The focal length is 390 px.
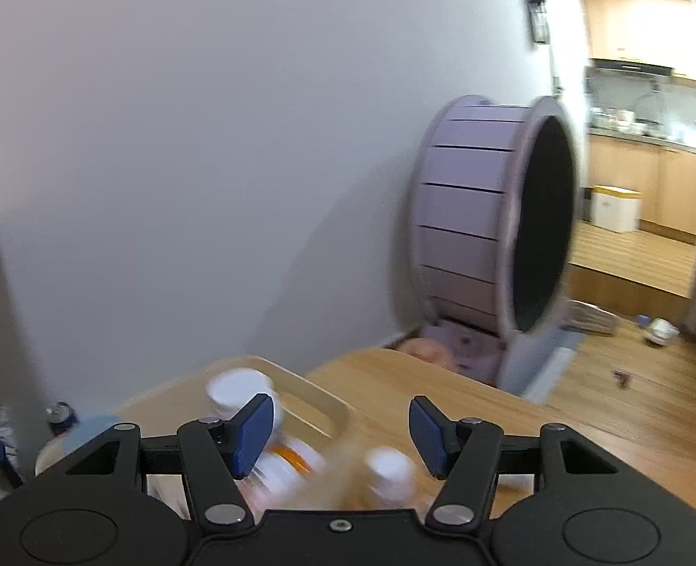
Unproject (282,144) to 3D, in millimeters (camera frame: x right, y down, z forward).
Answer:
(-151, -323, 858)

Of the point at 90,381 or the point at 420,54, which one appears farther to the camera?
the point at 420,54

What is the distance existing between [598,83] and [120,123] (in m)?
3.730

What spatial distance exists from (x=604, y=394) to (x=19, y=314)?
159.4 cm

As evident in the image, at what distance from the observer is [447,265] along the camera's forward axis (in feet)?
3.348

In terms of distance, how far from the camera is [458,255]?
0.978 m

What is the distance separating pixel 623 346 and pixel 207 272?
1564 millimetres

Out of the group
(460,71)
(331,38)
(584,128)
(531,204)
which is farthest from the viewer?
(584,128)

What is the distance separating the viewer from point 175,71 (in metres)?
0.639

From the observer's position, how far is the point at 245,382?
10.02 inches

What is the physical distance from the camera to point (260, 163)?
83.3 cm

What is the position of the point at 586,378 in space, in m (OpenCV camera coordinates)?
(0.841, 0.318, 1.153)

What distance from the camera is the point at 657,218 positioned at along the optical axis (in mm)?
2385

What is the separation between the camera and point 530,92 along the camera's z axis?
170.0 centimetres

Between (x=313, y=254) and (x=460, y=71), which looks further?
(x=460, y=71)

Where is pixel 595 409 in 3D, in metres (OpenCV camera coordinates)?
(0.788, 0.384, 1.004)

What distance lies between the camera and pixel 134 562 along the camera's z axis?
3.7 centimetres

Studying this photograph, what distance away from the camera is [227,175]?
78.5 cm

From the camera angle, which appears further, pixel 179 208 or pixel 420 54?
pixel 420 54

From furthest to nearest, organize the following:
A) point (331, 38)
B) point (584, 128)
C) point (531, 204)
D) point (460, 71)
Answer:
point (584, 128)
point (531, 204)
point (460, 71)
point (331, 38)

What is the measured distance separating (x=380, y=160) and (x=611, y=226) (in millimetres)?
2314

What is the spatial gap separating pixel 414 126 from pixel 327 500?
1149mm

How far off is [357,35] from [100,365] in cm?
102.6
